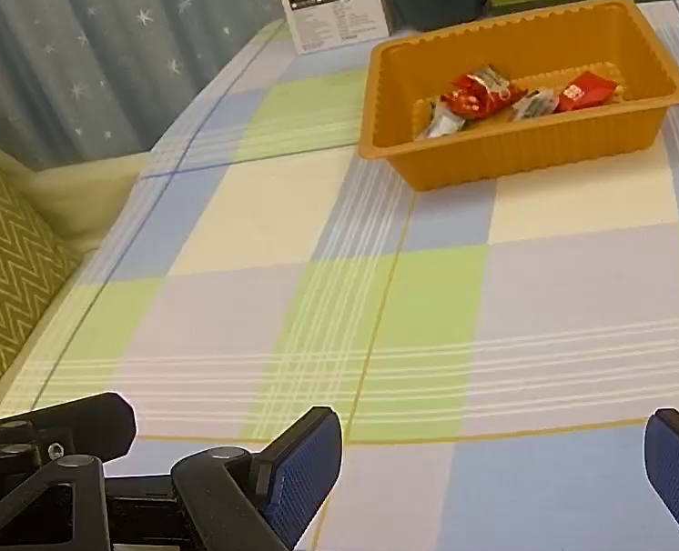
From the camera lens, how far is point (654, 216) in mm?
465

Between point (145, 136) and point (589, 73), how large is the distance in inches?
42.08

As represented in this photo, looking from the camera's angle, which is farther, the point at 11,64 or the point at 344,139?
the point at 11,64

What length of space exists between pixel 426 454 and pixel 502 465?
0.153 feet

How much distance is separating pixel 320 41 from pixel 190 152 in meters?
0.25

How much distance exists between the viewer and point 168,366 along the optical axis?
0.52m

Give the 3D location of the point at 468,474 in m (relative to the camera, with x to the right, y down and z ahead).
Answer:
(0.069, 0.112, 0.368)

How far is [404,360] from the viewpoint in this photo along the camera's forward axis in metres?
0.45

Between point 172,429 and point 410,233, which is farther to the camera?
point 410,233

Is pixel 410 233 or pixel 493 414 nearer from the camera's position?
pixel 493 414

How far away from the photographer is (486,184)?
56.1cm

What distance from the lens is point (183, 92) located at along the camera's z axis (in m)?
1.26

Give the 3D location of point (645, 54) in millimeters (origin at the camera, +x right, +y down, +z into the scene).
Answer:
(267, -200, 542)

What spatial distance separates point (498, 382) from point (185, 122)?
600 millimetres

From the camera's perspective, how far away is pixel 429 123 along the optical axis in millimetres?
656

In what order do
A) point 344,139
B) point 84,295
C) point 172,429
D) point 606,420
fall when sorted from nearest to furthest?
point 606,420 < point 172,429 < point 84,295 < point 344,139

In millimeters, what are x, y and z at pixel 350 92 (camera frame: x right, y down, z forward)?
(9, -210, 770)

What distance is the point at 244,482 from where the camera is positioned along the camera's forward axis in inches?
3.85

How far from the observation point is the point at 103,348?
1.861 feet

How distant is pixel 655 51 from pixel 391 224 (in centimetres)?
27.3

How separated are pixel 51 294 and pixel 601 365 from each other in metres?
1.16

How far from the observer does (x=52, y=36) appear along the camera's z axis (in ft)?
4.15

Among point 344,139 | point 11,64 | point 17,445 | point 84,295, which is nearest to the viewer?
point 17,445
